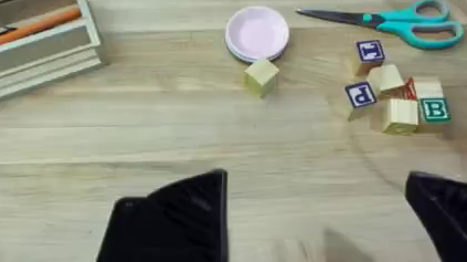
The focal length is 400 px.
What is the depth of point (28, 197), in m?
0.45
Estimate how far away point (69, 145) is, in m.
0.47
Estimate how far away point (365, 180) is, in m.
0.45
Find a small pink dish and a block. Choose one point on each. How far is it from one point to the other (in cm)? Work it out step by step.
Small pink dish: pixel (256, 28), depth ≈ 52.7 cm
Block: pixel (261, 73), depth ≈ 47.1 cm
Offset in the image plane ≈ 7.1 cm
Depth offset = 52.7 − 47.1 = 5.6 cm
Total distance = √(offset in the image plane² + depth offset²) = √(7.1² + 5.6²) = 9.0 cm
